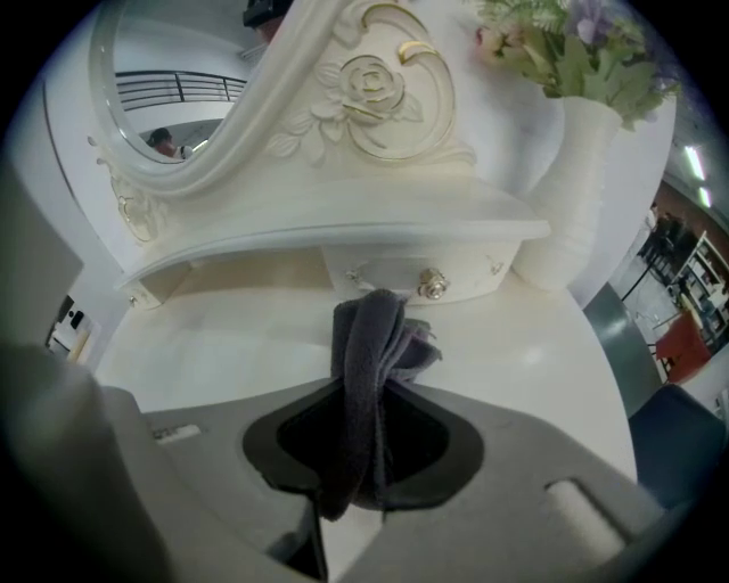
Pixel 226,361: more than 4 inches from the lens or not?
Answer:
Yes
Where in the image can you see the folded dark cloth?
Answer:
370,330
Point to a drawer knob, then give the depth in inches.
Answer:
431,285, 5 inches
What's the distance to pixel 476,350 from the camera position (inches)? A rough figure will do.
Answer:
5
